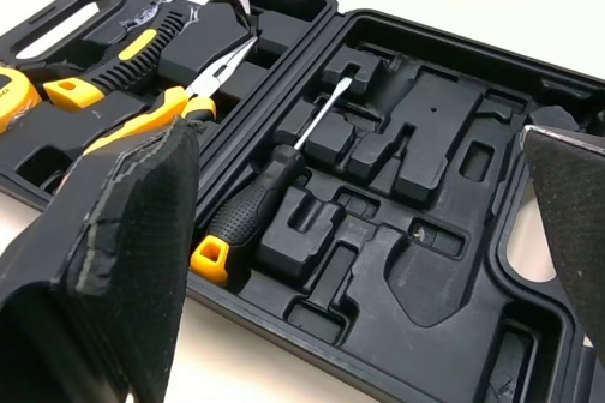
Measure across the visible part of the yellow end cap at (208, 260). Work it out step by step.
Physical span ≈ 2.0 cm
Edges: (208, 279), (210, 236)
Span in pixels = √((210 − 208)² + (279 − 236)²) = 43 px
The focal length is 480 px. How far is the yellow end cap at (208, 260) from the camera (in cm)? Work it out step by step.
Depth = focal length × physical span ÷ span in pixels = 480 × 2.0 ÷ 43 = 22.3 cm
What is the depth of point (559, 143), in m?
0.085
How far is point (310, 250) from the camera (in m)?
0.231
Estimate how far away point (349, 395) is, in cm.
21.0
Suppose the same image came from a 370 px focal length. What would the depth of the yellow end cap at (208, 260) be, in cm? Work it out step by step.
Depth = focal length × physical span ÷ span in pixels = 370 × 2.0 ÷ 43 = 17.2 cm
